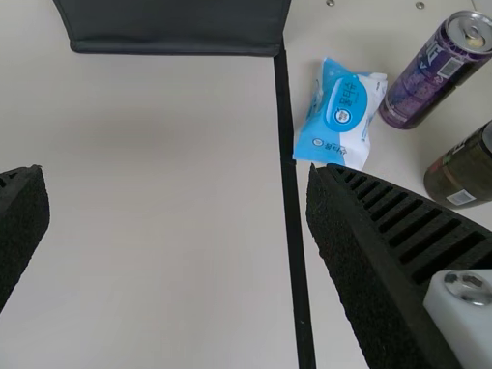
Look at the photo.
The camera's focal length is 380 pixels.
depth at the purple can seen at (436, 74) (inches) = 16.1
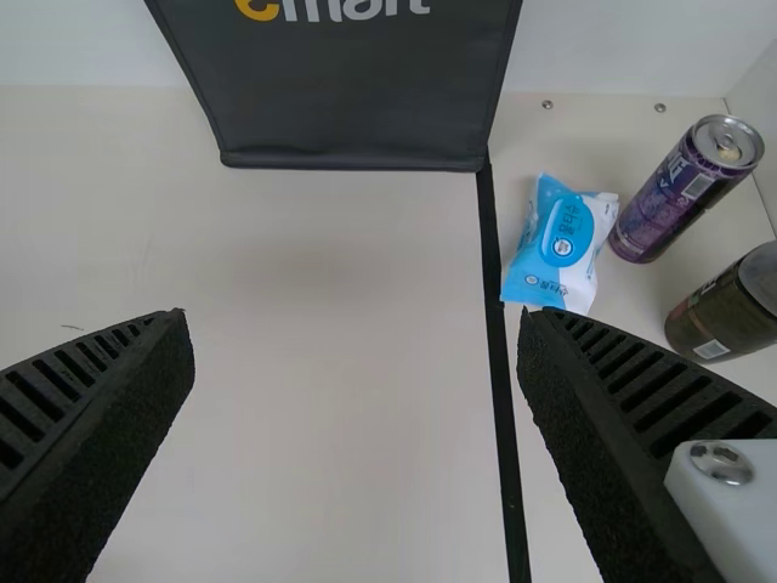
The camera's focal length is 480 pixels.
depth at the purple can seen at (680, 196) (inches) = 16.1
